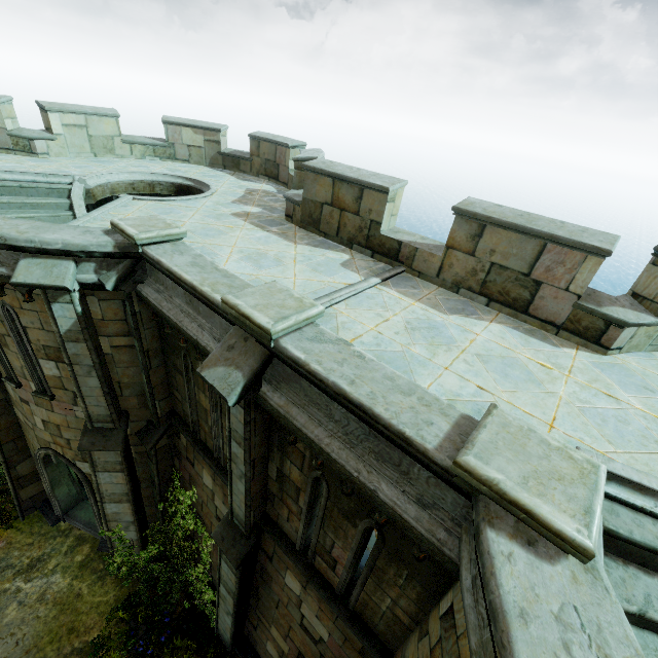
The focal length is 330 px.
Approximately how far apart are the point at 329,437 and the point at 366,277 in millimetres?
3342

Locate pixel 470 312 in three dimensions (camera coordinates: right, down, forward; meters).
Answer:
(2.42, -0.29, 5.62)

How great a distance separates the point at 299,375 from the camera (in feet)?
12.8

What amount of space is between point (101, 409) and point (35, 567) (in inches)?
278

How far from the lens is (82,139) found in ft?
37.5

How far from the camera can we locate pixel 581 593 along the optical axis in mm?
2125

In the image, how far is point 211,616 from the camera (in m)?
9.43

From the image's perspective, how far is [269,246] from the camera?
272 inches

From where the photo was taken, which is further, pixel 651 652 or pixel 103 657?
pixel 103 657

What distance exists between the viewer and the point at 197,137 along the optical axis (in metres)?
12.9

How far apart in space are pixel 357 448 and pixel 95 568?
1184cm

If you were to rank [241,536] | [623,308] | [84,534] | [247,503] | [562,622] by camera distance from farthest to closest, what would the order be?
1. [84,534]
2. [241,536]
3. [247,503]
4. [623,308]
5. [562,622]

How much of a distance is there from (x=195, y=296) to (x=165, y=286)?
1300 mm

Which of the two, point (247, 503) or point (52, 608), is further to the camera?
point (52, 608)

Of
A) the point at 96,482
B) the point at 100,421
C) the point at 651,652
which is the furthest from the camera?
the point at 96,482

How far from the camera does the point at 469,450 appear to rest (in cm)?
264

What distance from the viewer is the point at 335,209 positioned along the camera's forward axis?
24.1 feet

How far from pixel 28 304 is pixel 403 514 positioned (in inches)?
308

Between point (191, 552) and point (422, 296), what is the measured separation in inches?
399

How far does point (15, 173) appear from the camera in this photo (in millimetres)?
8703

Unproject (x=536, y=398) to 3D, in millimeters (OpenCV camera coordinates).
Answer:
(2474, 829, 3930)

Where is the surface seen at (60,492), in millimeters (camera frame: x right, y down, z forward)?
(-8746, 5335, 10703)

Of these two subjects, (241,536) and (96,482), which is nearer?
(241,536)
